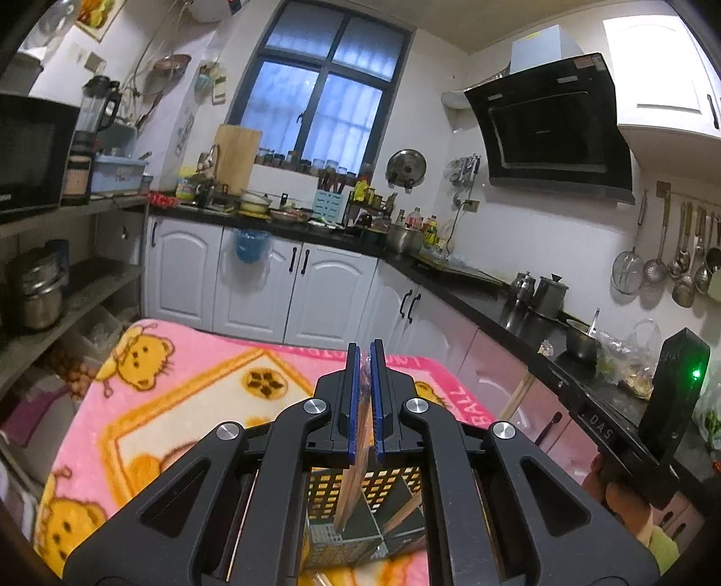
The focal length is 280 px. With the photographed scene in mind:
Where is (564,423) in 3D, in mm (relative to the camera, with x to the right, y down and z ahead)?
(430, 289, 413)

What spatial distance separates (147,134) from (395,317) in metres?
1.740

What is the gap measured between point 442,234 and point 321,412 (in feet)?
6.098

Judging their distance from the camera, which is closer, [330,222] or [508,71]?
[508,71]

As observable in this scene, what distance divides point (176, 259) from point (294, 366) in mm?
1042

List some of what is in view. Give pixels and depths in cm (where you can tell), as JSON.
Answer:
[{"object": "dark perforated utensil basket", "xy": [321, 489], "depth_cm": 21.4}, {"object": "black counter", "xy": [469, 304], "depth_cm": 77.7}, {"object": "wooden chopstick", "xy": [349, 486]}]

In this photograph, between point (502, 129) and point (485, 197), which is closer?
point (502, 129)

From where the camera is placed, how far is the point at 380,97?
1.811 metres

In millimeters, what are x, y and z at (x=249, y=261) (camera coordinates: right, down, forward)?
(-517, -119, 1232)

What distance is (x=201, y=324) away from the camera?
1.326 meters

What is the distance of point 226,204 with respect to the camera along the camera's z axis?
153.2 centimetres

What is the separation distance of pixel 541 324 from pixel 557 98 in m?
0.916

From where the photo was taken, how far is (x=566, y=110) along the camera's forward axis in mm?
711

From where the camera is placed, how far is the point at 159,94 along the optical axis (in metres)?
1.005

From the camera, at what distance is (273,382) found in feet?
1.581

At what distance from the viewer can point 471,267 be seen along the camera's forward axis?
53.88 inches

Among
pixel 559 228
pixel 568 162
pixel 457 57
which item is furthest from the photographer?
pixel 457 57

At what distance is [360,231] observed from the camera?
175.2cm
